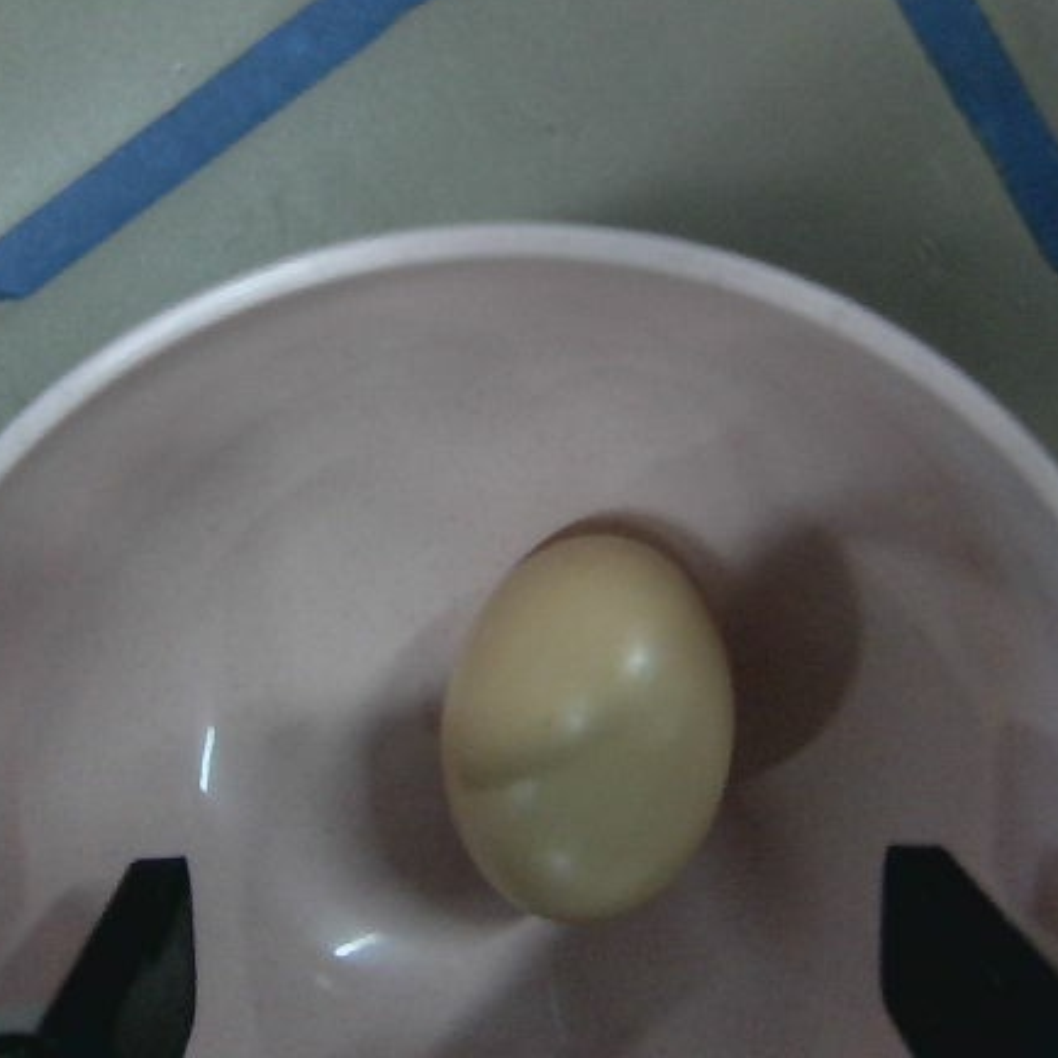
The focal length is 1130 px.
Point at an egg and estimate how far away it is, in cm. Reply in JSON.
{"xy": [588, 698], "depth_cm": 15.9}
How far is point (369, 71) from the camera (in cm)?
17.2
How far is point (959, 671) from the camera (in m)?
0.146
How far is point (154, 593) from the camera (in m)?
0.169
